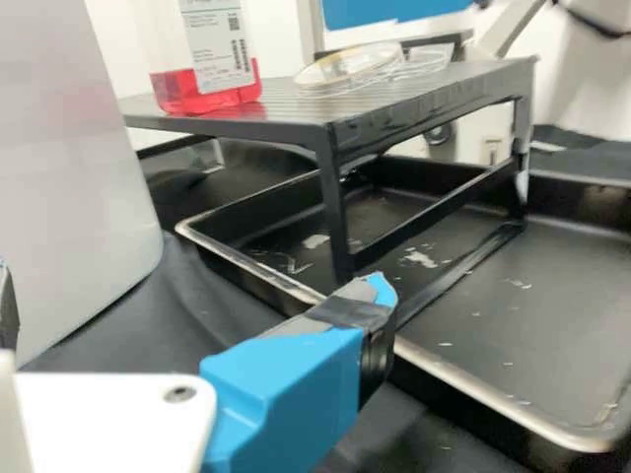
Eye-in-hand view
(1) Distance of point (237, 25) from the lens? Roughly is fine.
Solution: Roughly 34 cm.
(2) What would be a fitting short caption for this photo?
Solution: Robot gripper at a lab bench
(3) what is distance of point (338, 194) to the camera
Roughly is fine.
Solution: It's roughly 24 cm from the lens.
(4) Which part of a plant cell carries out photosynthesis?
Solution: The chloroplast
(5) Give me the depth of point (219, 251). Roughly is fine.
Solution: It's about 37 cm away.
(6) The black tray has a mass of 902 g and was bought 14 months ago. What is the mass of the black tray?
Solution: The black tray has a mass of 902 g.
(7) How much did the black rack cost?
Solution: The photo doesn't show what the rack cost, so I can't tell.
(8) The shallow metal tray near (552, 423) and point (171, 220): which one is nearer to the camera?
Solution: The shallow metal tray near (552, 423) is closest.
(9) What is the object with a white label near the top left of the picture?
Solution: A bottle of red liquid
